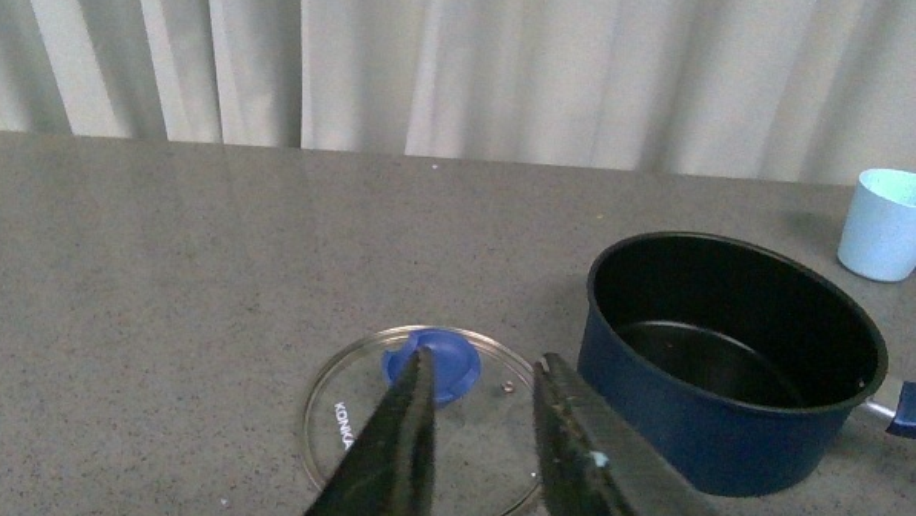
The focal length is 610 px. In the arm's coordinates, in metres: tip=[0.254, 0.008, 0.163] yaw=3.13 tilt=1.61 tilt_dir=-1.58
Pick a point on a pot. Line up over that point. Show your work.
Pot: at (726, 349)
Spot straight below the gripper: below the picture
Error right in the picture ~ 0.227 m
Error up in the picture ~ 0.290 m
Picture right, in the arm's axes = (cos(yaw), sin(yaw)) = (cos(3.13), sin(3.13)) = (-1.000, 0.012)
Picture up, in the arm's axes = (-sin(yaw), cos(yaw)) = (-0.012, -1.000)
Move = error right * picture right + error up * picture up = 0.227 * (-1.000, 0.012) + 0.290 * (-0.012, -1.000) = (-0.230, -0.287) m
Target = tip + move = (0.254, 0.008) + (-0.230, -0.287) = (0.024, -0.279) m
Distance to move = sqrt((-0.230)**2 + (-0.287)**2) = 0.368 m
Lined up to begin with (within 0.02 m)? 0.368 >= 0.02, so no
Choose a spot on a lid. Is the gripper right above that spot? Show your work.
Lid: at (484, 421)
Spot straight below the gripper: below the picture
Error right in the picture ~ 0.038 m
Error up in the picture ~ 0.219 m
Picture right, in the arm's axes = (cos(yaw), sin(yaw)) = (cos(3.13), sin(3.13)) = (-1.000, 0.012)
Picture up, in the arm's axes = (-sin(yaw), cos(yaw)) = (-0.012, -1.000)
Move = error right * picture right + error up * picture up = 0.038 * (-1.000, 0.012) + 0.219 * (-0.012, -1.000) = (-0.041, -0.219) m
Target = tip + move = (0.254, 0.008) + (-0.041, -0.219) = (0.213, -0.211) m
Distance to move = sqrt((-0.041)**2 + (-0.219)**2) = 0.223 m
Lined up (within 0.02 m)? 0.223 >= 0.02, so no
